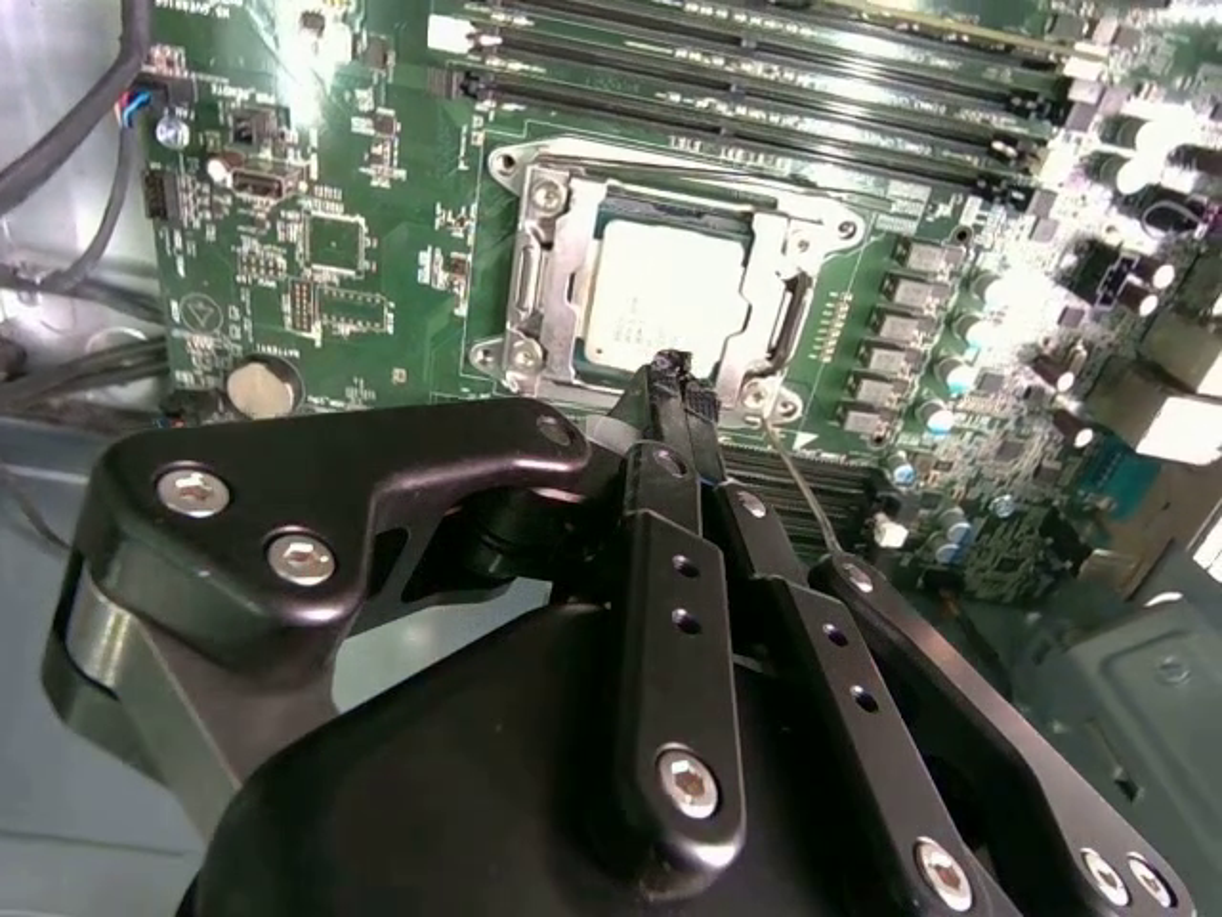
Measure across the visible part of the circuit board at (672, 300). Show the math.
Actual size ~ 29.5 cm
Opposite edges: (167, 300), (1201, 300)
Size in pixels = 1201 - 167 = 1034 px
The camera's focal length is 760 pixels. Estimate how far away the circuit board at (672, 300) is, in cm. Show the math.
Distance from the camera = focal length * actual size / size in pixels = 760 * 29.5 / 1034 = 21.7 cm
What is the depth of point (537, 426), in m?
0.112
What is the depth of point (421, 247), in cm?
21.2
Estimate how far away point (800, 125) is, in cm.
19.2
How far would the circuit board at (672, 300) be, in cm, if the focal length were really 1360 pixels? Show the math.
Distance from the camera = focal length * actual size / size in pixels = 1360 * 29.5 / 1034 = 38.8 cm
